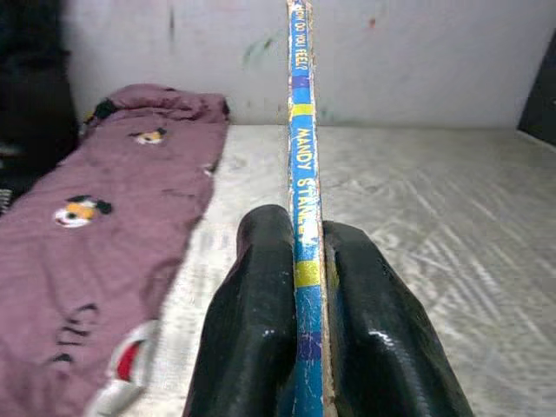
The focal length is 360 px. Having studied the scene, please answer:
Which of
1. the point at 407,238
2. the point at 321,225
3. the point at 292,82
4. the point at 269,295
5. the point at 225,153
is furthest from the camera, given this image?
the point at 225,153

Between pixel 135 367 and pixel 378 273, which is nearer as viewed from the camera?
pixel 378 273

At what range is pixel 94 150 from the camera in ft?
3.438

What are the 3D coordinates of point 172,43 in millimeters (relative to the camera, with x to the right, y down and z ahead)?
(-389, -603, 1287)

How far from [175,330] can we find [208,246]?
215 millimetres

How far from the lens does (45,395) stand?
40.3 cm

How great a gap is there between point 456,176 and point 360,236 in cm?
111.9

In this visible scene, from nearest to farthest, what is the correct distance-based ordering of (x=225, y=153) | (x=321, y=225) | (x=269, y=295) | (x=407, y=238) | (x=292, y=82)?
1. (x=269, y=295)
2. (x=321, y=225)
3. (x=292, y=82)
4. (x=407, y=238)
5. (x=225, y=153)

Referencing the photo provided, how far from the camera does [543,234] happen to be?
2.663 feet

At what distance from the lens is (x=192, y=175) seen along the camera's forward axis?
3.078 ft

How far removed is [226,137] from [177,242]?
0.660 meters

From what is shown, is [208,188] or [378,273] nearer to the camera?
[378,273]

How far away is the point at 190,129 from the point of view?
1.248 m

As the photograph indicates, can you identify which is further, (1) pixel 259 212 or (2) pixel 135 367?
(2) pixel 135 367

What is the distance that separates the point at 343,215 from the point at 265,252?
31.10 inches

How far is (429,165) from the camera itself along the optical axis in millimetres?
1141

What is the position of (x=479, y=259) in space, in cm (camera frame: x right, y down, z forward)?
(41.3, 10.6, 71.8)

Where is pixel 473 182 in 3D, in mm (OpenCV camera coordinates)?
(574, -73, 1034)

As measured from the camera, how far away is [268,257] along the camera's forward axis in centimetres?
6.9

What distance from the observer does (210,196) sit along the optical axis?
0.899 m

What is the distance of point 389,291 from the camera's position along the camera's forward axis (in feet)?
0.213

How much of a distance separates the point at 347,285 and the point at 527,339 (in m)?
0.637

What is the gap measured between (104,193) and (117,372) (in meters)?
0.525
